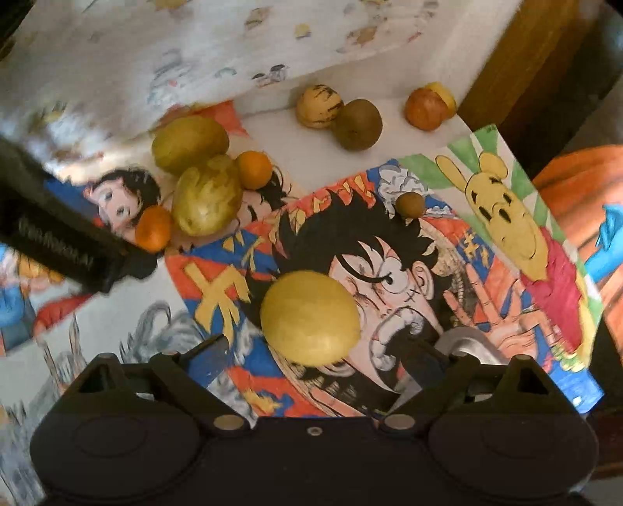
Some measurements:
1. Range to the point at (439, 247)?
~266 mm
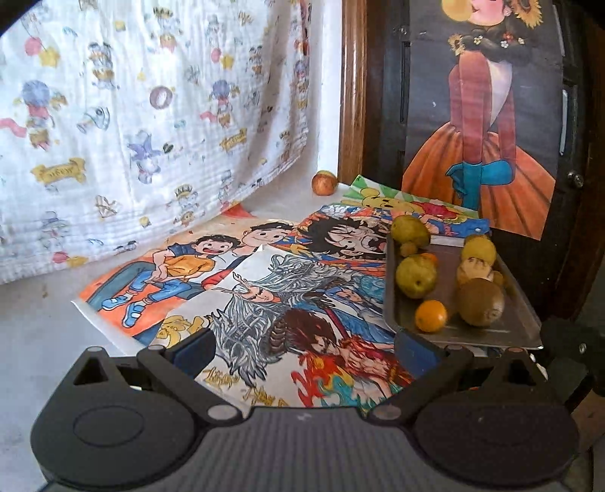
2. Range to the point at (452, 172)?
~863 mm
